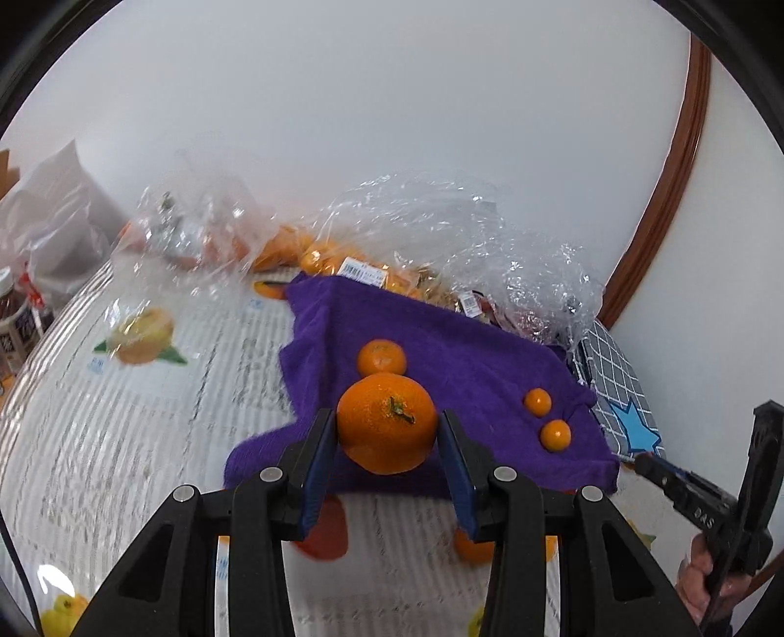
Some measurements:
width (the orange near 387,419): 38 mm
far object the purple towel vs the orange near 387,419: The purple towel
